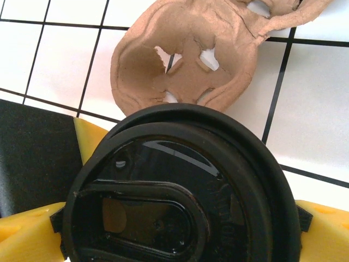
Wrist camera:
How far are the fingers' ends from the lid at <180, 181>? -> Close to 26 millimetres.
